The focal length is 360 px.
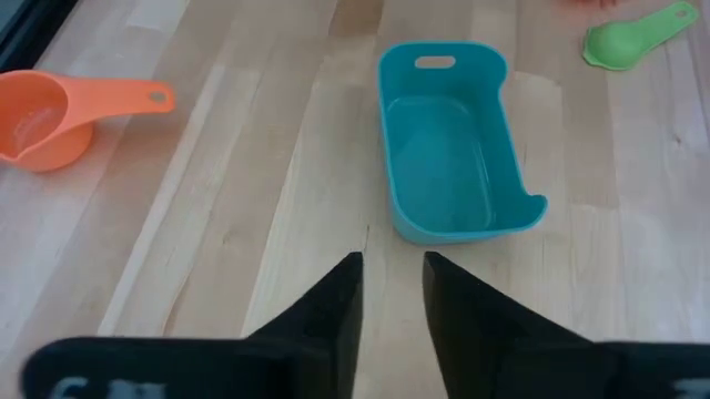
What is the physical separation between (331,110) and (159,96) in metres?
0.14

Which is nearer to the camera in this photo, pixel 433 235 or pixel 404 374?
pixel 433 235

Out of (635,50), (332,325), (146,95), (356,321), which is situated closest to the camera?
(332,325)

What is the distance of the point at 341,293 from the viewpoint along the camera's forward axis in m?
0.08

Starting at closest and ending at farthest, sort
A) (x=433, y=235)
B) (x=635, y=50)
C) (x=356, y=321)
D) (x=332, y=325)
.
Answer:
(x=332, y=325) → (x=356, y=321) → (x=433, y=235) → (x=635, y=50)

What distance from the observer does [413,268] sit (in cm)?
27.5

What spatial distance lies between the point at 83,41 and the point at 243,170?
20.4 cm

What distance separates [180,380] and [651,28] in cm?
51.0

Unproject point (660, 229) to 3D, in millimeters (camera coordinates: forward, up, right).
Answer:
(303, -23, 258)

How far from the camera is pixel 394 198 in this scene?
230 mm

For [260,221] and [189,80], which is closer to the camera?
[260,221]

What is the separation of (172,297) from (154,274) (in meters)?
0.02

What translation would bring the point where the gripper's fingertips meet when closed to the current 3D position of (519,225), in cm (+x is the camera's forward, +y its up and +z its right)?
(14.0, 0.4, 10.3)

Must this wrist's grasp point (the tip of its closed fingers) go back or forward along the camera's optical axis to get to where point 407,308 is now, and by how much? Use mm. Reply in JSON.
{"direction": "forward", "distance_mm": 155}

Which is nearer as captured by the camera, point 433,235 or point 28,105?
point 433,235

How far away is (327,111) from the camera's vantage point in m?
0.32

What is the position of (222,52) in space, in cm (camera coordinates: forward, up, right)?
(33.5, 14.2, -12.8)

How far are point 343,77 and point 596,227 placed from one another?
257 mm

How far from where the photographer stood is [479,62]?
0.947 ft

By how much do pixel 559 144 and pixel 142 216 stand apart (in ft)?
1.18

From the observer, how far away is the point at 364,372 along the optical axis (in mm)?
246

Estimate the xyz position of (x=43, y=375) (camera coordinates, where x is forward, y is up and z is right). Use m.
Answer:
(0.036, -0.018, -0.032)

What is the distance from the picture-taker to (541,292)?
10.86 inches

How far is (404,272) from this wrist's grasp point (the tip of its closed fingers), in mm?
169

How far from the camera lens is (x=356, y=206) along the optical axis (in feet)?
0.95

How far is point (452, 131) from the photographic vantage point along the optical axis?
318mm

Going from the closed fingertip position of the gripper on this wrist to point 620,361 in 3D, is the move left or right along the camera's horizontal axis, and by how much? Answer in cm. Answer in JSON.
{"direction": "right", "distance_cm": 1.6}
